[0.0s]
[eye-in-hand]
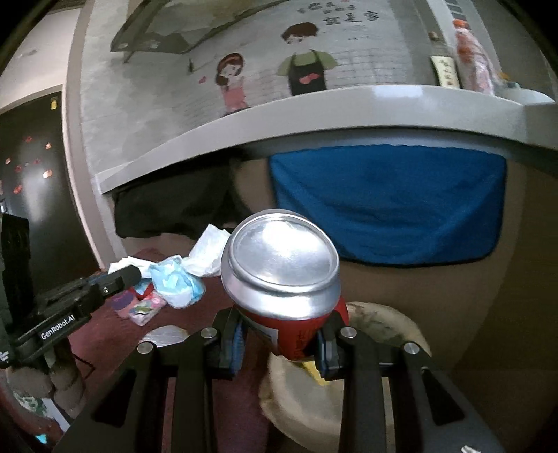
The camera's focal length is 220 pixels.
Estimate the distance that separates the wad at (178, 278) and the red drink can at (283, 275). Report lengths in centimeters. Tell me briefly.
About 12.6 centimetres, straight-line.

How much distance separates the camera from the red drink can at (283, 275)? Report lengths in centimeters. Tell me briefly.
Close to 7.8 centimetres.

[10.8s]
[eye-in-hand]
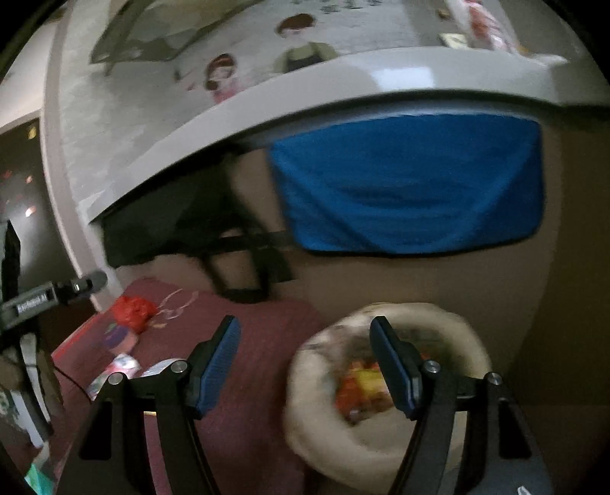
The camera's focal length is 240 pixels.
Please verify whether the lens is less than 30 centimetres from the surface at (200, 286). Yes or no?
no

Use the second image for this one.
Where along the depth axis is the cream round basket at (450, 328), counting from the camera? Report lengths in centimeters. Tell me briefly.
Maybe 24.7 centimetres.

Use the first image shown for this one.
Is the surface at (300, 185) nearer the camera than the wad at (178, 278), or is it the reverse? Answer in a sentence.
The wad at (178, 278) is closer to the camera.

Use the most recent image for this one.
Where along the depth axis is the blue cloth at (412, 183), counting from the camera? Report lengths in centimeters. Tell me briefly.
Roughly 23.6 centimetres from the viewpoint.

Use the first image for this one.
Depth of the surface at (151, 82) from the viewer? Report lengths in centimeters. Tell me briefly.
About 85.1 centimetres.

